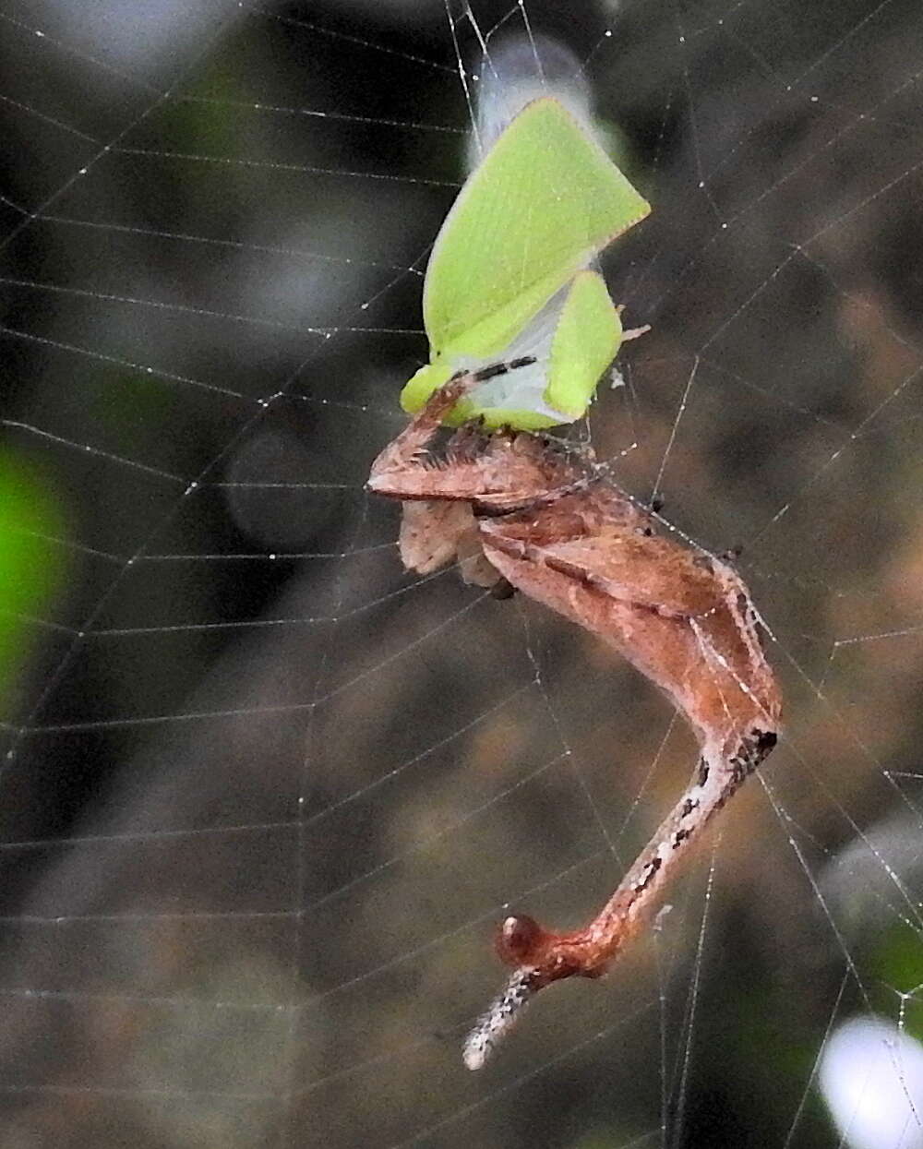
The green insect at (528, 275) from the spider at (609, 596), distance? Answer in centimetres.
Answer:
1.0 cm
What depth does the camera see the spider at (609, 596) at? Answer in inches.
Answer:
2.0 in
